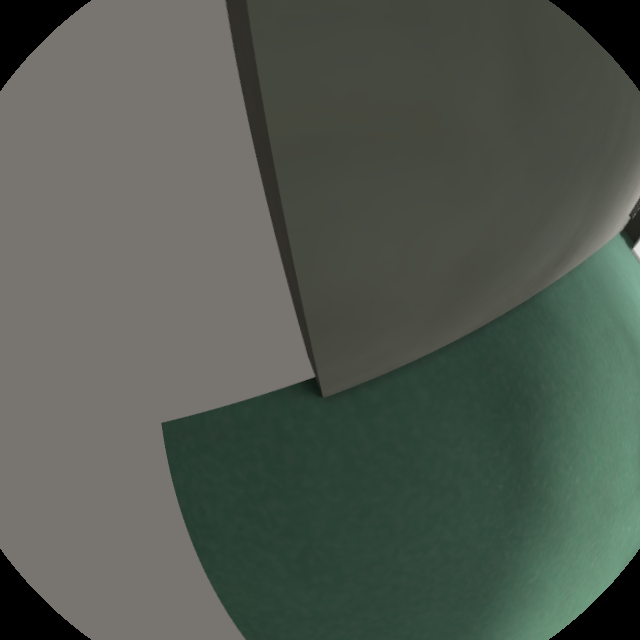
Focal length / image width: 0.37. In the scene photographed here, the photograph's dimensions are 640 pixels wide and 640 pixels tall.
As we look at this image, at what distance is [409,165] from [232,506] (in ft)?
3.789

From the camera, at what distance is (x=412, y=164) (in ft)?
0.655

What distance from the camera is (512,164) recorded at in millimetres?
217

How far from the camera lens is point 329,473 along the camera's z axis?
0.788m

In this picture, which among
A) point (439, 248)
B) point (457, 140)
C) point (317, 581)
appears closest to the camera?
point (457, 140)

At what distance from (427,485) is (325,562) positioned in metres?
0.521

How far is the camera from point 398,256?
32.9cm

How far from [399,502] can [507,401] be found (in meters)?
0.692

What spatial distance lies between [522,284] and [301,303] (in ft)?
3.301

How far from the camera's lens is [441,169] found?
21.2cm

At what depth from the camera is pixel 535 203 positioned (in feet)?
1.023

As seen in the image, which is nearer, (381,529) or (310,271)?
(310,271)

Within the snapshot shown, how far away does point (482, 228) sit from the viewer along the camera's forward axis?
0.334 meters

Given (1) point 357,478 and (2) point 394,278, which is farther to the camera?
(1) point 357,478

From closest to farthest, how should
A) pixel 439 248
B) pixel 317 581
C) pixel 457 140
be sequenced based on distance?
1. pixel 457 140
2. pixel 439 248
3. pixel 317 581

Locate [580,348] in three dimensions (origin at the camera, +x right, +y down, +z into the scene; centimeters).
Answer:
(178.7, 19.5, 90.3)

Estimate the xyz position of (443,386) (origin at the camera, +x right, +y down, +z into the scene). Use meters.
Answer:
(0.549, 0.295, 0.927)

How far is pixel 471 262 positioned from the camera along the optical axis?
16.73 inches

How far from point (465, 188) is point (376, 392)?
33.44 inches

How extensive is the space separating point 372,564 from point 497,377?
101.7 cm

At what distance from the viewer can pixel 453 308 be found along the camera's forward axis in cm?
61.9

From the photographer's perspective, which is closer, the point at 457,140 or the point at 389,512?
the point at 457,140

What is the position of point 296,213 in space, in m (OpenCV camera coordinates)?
(-0.023, -0.104, 0.215)
